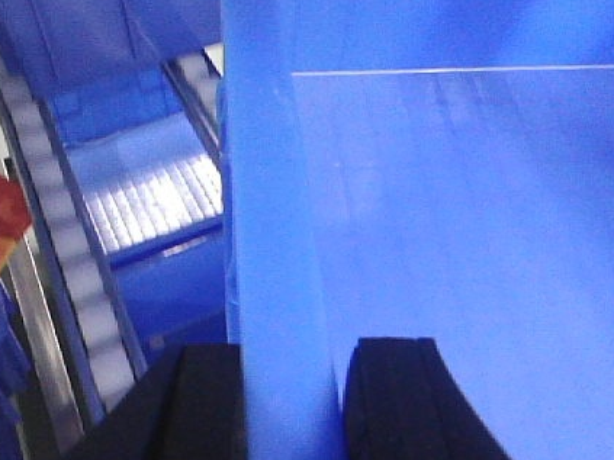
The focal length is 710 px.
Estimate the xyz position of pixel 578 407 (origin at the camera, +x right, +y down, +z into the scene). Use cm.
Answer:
(10.7, 6.9, 29.4)

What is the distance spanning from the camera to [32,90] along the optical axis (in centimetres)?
60.5

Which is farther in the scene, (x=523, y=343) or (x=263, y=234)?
(x=523, y=343)

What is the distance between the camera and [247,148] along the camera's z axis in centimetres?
17.3

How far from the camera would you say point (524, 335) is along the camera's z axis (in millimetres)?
309

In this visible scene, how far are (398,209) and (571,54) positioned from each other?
151 mm

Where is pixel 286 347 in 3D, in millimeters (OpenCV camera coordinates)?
(-3, 20, 124)

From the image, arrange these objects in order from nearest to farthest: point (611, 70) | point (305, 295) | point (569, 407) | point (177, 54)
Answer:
point (305, 295) → point (569, 407) → point (611, 70) → point (177, 54)

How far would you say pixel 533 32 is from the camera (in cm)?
38.6

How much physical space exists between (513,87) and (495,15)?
4.3cm

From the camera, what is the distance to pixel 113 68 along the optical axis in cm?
62.6

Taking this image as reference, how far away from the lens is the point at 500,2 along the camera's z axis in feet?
1.20

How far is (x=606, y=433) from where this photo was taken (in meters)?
0.29

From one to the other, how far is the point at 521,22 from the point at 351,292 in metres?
0.18

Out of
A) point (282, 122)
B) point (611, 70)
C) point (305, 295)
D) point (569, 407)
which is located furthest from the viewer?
point (611, 70)

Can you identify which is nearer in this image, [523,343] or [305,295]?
[305,295]

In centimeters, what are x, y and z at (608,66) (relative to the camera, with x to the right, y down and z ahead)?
(17.4, -9.5, 41.5)

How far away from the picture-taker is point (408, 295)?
0.32m

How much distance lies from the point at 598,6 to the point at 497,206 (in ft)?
0.42

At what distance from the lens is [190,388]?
10.3cm

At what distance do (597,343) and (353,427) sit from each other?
240 millimetres

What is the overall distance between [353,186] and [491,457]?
264 mm
